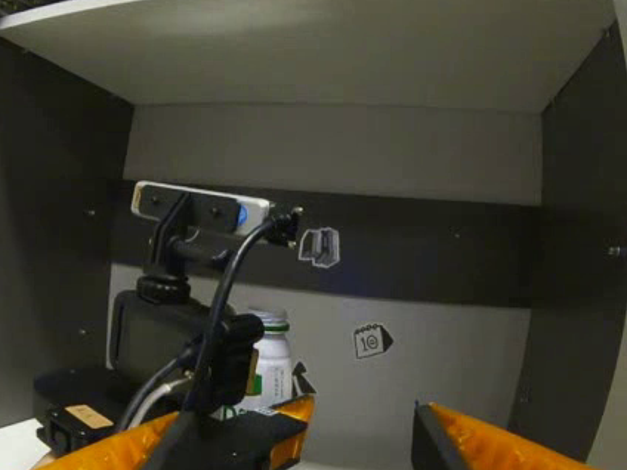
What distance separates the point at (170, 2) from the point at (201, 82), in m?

0.178

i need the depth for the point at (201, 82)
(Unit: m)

0.452

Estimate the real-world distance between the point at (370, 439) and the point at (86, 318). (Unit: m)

0.362

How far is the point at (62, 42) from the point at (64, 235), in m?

0.233

